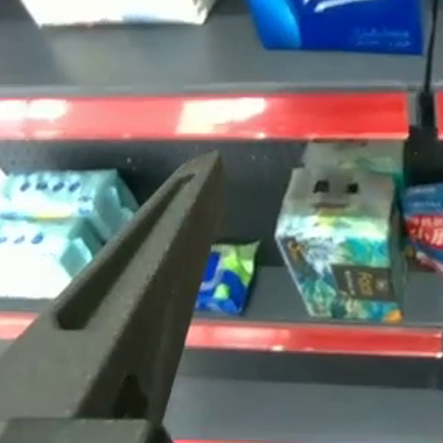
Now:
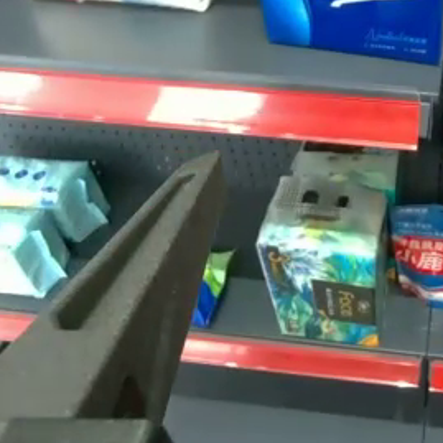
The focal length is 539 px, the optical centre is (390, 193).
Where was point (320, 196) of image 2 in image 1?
[330, 185]
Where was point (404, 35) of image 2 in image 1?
[387, 30]
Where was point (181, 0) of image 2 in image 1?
[180, 15]
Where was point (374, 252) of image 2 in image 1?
[385, 234]
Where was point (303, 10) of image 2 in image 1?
[291, 16]
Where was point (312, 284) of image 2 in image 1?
[331, 268]
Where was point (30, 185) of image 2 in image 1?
[67, 196]
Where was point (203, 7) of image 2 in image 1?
[201, 19]
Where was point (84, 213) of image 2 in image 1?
[119, 218]
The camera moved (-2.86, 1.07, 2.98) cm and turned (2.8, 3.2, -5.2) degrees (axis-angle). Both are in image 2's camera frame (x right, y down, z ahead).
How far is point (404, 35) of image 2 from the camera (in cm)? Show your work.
Same point in image 1: (387, 30)
Lens distortion: small
Corrected for the turn = (387, 30) rotated by (-2.8, -3.2, 5.2) degrees = (371, 57)
Shift in x = 371 − 404 = -33 px
Pixels from centre = 371 − 390 = -19 px
Depth = (focal length × move right − pixels from centre × move ahead) / shift = (539 × (-2.86) − (-19) × 2.98) / (-33) = (-1541.54 − (-56.62)) / (-33) = -1484.92 / (-33) = 45.0 cm
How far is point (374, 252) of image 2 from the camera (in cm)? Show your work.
Same point in image 1: (385, 234)
Lens distortion: small
Corrected for the turn = (385, 234) rotated by (-2.8, -3.2, 5.2) degrees = (350, 259)
Shift in x = 350 − 374 = -24 px
Pixels from centre = 350 − 390 = -40 px
Depth = (focal length × move right − pixels from centre × move ahead) / shift = (539 × (-2.86) − (-40) × 2.98) / (-24) = (-1541.54 − (-119.2)) / (-24) = -1422.34 / (-24) = 59.3 cm
